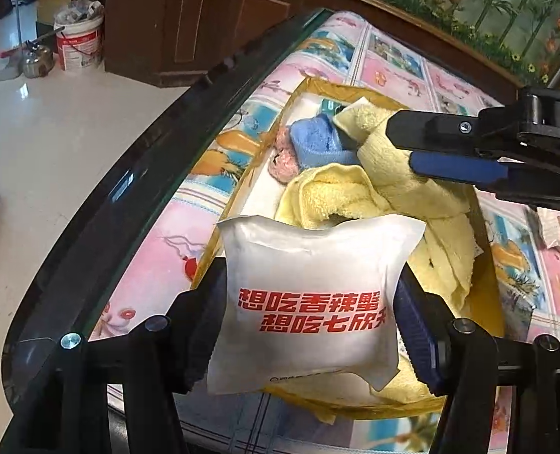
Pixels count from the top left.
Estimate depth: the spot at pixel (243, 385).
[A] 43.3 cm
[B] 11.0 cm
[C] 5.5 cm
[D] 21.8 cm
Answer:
[B]
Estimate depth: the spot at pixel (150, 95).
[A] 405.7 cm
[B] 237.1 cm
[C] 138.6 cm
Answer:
[C]
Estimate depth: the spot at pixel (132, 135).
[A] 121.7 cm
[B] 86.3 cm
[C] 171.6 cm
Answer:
[A]
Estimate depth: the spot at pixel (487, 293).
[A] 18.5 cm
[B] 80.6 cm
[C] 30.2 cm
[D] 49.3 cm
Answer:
[A]
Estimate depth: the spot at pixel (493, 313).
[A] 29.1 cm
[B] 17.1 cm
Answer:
[B]
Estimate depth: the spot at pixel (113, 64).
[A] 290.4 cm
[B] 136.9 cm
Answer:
[B]
